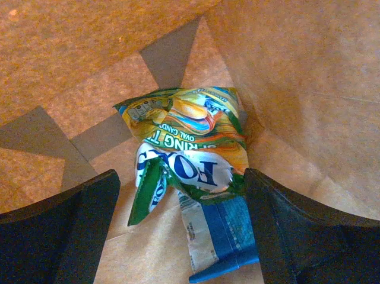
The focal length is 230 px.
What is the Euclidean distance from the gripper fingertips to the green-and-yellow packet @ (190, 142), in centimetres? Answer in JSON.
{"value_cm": 5.0}
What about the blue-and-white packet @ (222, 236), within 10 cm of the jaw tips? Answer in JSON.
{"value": true}
